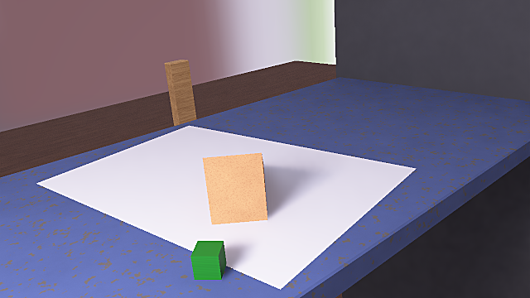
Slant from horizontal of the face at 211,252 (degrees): 1
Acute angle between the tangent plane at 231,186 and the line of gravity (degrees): 0
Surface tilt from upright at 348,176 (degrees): 90
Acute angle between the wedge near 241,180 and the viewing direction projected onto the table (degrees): 0
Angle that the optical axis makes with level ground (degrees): 20
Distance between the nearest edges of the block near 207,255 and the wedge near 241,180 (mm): 73
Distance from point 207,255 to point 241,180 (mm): 106
